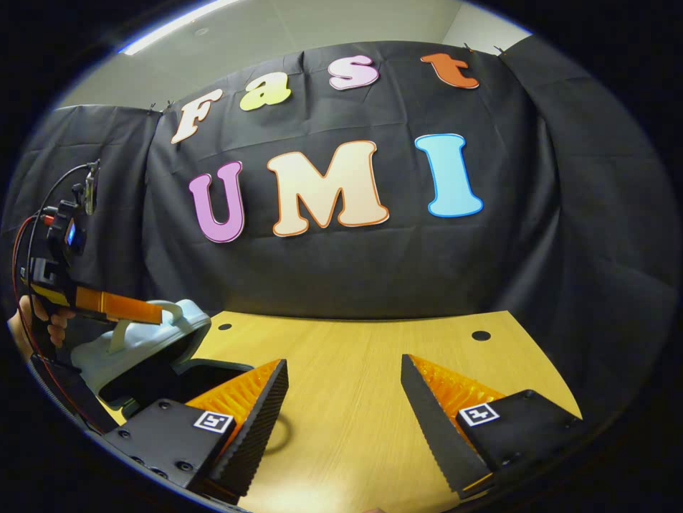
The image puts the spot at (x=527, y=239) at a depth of 60.1 cm.
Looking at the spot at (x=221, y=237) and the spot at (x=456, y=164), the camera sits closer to the spot at (x=456, y=164).
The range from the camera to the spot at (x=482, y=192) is 60.1 cm.
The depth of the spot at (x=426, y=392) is 9.4 cm.
